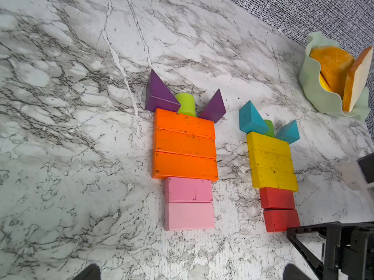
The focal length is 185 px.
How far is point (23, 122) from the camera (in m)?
0.185
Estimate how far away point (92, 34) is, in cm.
24.8
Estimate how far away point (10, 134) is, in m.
0.178
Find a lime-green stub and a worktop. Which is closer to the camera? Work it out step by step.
Lime-green stub: pixel (185, 104), depth: about 26.1 cm
Worktop: pixel (31, 143), depth: about 18.3 cm
Compare the depths: 18.3 < 26.1
Answer: worktop
